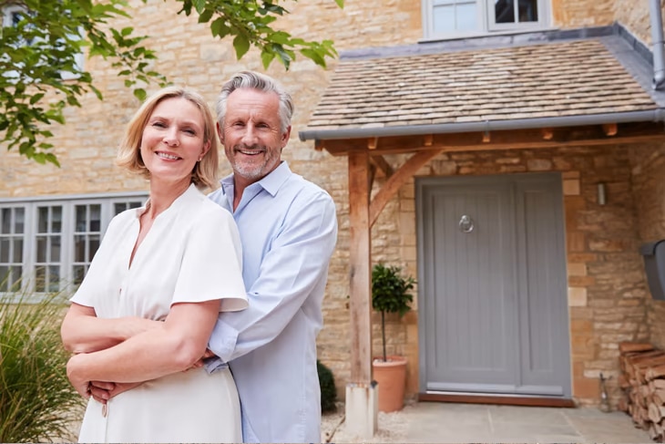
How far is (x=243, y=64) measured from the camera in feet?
22.4

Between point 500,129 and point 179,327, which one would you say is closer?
point 179,327

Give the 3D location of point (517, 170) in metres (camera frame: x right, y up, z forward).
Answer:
(2.08, 0.57, 6.05)

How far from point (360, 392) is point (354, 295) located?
872 mm

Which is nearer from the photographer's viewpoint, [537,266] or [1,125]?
[1,125]

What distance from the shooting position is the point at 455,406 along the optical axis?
590cm

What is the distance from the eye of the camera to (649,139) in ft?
14.9

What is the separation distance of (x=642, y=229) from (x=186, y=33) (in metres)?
5.94

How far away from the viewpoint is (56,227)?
24.4 feet

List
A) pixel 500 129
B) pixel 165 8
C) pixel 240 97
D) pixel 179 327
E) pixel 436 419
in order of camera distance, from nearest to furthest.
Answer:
pixel 179 327 → pixel 240 97 → pixel 500 129 → pixel 436 419 → pixel 165 8

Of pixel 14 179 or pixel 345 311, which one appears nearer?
pixel 345 311

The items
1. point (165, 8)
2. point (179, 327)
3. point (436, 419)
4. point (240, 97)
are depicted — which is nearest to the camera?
point (179, 327)

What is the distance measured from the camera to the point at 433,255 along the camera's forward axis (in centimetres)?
627

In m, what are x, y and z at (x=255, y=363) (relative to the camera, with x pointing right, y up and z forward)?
(-0.21, -0.38, 1.46)

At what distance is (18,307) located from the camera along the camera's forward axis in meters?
3.40

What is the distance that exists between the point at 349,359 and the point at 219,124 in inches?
194

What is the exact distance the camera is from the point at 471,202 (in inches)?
247

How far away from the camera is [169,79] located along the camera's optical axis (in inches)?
277

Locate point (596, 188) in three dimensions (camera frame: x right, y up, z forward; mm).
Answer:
(2866, 366, 5855)

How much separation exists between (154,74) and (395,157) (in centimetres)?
293

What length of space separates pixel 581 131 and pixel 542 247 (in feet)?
5.98

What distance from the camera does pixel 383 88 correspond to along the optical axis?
5547 millimetres

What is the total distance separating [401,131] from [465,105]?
70 cm
